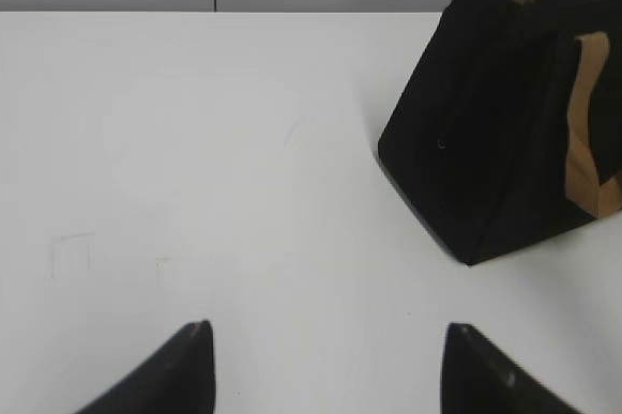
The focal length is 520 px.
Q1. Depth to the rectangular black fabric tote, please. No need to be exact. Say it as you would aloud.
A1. thirty-two centimetres

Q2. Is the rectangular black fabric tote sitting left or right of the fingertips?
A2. right

